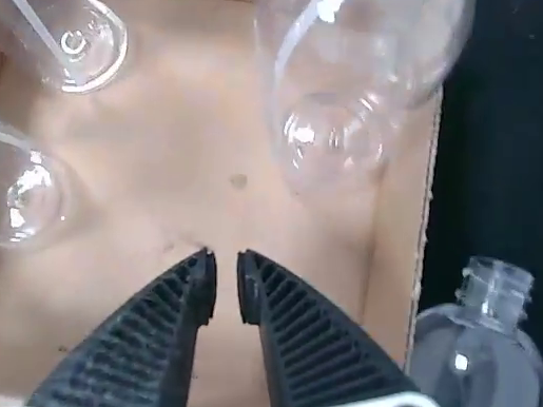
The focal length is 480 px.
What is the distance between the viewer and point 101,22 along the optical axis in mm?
184

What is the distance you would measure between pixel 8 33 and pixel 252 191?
107mm

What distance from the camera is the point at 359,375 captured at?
0.089 metres

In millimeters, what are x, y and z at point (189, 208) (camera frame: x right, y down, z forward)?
(-30, 2, 172)

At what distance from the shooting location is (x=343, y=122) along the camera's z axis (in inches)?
6.82

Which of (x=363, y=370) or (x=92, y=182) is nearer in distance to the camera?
(x=363, y=370)

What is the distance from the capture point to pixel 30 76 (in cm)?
18.5

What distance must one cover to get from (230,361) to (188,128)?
0.085 meters

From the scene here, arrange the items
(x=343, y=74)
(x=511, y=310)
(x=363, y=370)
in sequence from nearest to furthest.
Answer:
(x=363, y=370) → (x=511, y=310) → (x=343, y=74)

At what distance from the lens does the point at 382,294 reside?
14.5 cm

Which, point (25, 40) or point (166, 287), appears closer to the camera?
point (166, 287)

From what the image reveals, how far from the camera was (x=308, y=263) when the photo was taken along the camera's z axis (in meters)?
0.165

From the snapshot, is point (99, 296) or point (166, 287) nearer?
point (166, 287)

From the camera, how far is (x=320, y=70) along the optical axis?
0.176 m

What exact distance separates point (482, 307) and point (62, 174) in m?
0.147

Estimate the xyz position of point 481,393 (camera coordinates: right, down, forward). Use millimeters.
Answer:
(55, 50, 126)

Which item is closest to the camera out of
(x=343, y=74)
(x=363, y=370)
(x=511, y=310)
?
(x=363, y=370)

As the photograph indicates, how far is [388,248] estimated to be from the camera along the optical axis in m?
0.148

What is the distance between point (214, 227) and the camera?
0.170 metres

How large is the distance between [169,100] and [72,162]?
4.3 cm

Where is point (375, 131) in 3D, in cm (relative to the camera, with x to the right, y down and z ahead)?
(3.7, -2.6, 17.1)

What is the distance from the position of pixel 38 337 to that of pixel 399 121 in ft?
0.481
